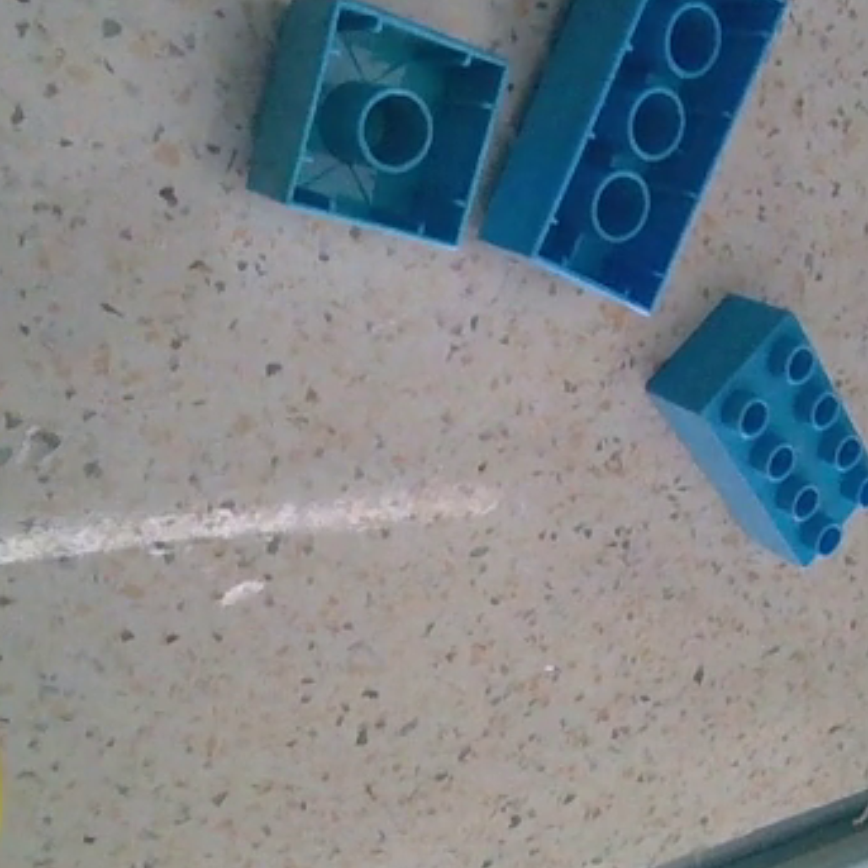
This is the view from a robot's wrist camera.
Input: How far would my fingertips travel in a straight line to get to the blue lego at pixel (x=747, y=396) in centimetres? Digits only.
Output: 13.5
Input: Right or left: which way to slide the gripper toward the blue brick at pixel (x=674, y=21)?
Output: right
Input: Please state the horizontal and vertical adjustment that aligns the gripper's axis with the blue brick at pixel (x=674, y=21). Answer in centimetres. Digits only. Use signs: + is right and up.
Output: (3.3, 5.4)
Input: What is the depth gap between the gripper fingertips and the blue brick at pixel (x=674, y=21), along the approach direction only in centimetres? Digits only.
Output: 11.6
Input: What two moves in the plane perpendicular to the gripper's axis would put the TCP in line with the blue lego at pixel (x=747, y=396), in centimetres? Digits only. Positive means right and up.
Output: (5.6, -2.2)
